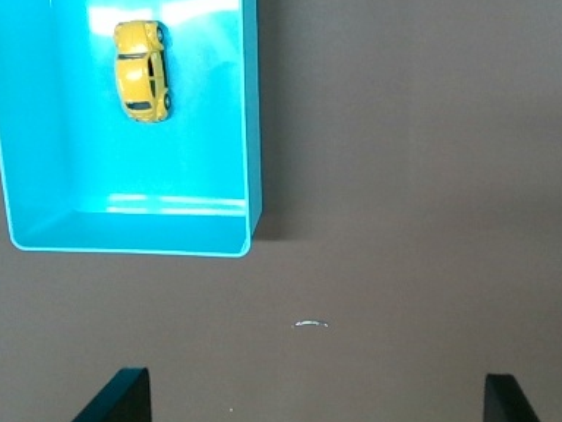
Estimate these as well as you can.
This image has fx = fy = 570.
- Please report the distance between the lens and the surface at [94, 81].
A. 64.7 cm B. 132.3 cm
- A
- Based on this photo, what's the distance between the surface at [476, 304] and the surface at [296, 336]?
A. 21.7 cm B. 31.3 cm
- A
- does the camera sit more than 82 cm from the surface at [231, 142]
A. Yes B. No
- B
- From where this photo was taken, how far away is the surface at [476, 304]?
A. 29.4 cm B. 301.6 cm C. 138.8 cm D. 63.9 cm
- D
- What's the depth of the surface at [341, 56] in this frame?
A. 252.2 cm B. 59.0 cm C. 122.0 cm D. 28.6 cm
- B
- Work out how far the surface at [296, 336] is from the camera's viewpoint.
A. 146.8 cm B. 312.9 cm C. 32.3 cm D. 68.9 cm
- D
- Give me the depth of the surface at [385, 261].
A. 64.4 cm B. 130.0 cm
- A
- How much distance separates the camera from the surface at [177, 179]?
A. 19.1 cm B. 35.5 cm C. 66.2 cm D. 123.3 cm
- C
